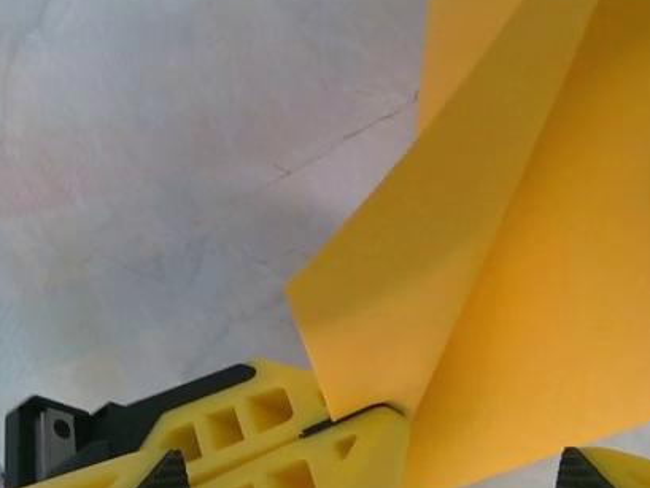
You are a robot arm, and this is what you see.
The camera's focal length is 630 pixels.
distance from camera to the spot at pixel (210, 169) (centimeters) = 24.4
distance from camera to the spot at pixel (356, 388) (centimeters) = 14.3
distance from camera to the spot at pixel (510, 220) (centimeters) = 15.3
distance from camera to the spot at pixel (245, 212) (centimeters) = 23.5
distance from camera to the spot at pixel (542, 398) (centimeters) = 16.0
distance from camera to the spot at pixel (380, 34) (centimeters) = 17.0
